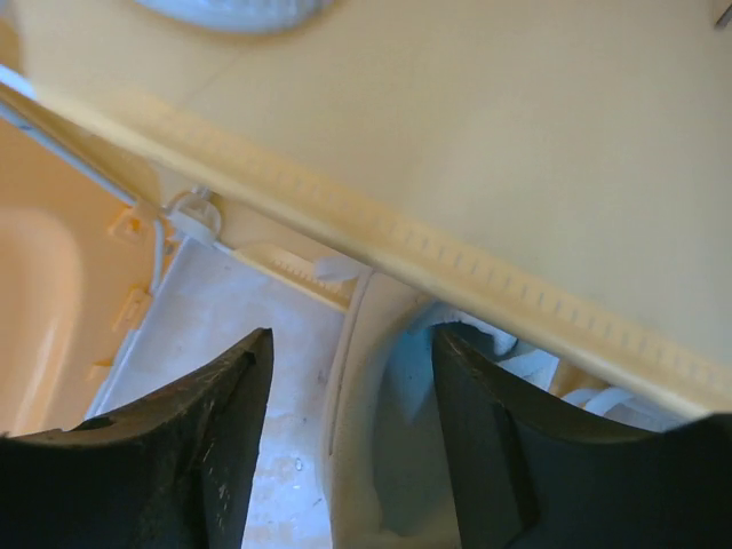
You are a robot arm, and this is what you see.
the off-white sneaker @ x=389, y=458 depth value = 15.7 centimetres
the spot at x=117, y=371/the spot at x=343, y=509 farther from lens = the spot at x=117, y=371
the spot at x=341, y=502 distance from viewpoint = 14.5 centimetres
